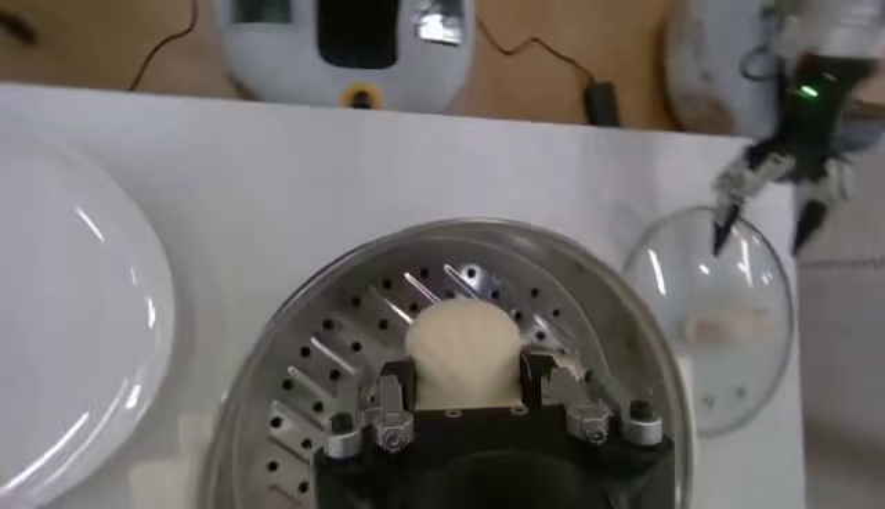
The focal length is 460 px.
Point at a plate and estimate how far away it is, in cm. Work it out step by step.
Location: (68, 346)
Endpoints: (87, 158), (87, 476)
Apparent size = 476 − 158 = 318 px
Physical size ≈ 25.9 cm
Distance from the camera = focal length × physical size ÷ apparent size = 460 × 25.9 ÷ 318 = 37.5 cm
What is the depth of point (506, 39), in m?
1.289
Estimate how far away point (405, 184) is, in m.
0.474
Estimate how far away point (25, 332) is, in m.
0.371
